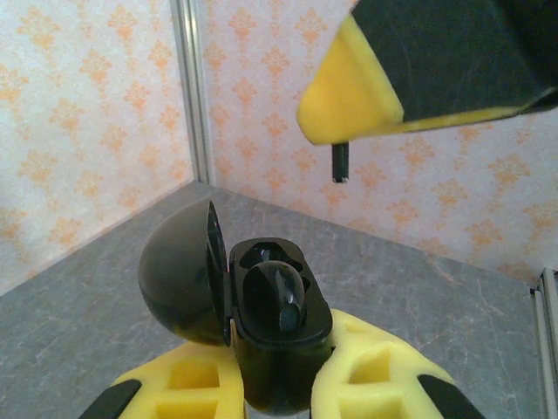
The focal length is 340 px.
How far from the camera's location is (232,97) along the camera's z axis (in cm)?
73.1

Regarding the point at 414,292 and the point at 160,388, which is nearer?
the point at 160,388

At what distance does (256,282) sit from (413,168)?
0.604m

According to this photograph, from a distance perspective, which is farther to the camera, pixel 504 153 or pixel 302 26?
pixel 302 26

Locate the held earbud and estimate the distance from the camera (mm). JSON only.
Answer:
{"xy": [341, 163], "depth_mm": 124}

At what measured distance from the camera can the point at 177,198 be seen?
763 millimetres

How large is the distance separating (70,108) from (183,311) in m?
0.612

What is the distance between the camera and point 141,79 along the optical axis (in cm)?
65.3

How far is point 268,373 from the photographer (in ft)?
0.217

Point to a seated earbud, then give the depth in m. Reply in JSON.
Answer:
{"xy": [285, 295], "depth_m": 0.065}

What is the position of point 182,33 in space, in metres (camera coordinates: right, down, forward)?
(-0.185, -0.354, 0.683)

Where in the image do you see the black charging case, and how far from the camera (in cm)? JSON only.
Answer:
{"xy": [278, 336], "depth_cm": 6.4}

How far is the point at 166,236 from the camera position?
71 millimetres

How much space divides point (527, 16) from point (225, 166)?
2.544 ft

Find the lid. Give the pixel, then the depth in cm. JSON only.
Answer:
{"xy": [178, 279], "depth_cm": 6.2}

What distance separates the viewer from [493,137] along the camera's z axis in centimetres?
52.8

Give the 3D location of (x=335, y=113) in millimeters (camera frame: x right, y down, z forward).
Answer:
(20, -31, 111)

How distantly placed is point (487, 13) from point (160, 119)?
71.4 cm

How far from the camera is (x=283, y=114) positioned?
691 millimetres

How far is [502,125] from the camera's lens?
513 millimetres

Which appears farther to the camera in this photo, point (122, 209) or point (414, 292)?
point (122, 209)
